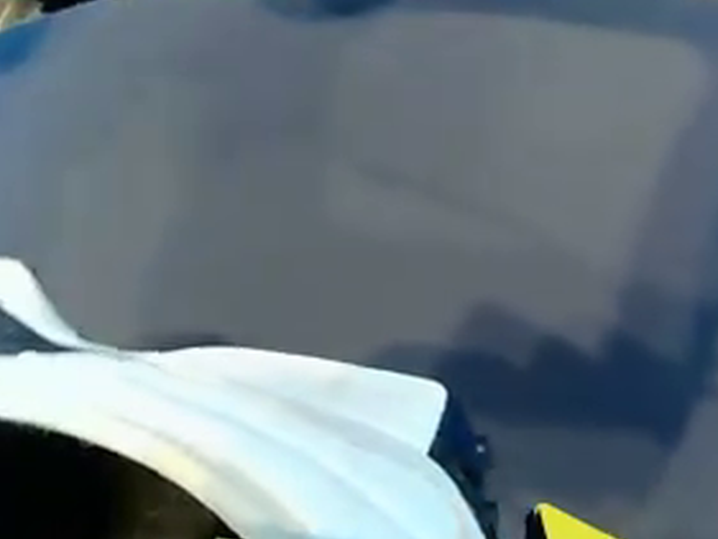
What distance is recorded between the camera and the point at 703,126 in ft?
1.25

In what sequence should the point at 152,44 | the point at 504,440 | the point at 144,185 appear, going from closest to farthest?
the point at 504,440 → the point at 144,185 → the point at 152,44

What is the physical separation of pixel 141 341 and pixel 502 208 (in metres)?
0.30

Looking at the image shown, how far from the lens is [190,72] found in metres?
0.47

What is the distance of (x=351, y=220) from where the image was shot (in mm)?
406

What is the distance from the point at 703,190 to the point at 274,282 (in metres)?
0.35

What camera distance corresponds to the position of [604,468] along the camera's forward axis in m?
0.33

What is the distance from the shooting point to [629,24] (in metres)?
0.41

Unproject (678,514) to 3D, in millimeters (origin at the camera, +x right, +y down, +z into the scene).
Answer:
(224, 180, 312)

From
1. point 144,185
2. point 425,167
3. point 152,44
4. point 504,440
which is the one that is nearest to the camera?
point 504,440

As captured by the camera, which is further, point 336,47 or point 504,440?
point 336,47

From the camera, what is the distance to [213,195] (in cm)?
43.2

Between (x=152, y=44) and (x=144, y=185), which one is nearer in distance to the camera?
(x=144, y=185)

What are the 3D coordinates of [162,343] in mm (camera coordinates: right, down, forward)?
(-159, 56, 409)

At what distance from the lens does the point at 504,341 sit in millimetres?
366

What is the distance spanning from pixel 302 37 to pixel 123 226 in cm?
22.6

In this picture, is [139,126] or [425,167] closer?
[425,167]

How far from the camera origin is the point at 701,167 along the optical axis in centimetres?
37.2

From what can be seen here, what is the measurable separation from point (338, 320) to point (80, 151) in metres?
0.31

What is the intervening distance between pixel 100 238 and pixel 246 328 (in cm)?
16.9

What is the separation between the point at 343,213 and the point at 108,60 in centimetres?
32.5

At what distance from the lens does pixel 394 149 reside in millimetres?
415

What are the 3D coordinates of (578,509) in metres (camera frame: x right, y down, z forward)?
(0.148, 0.169, 0.328)
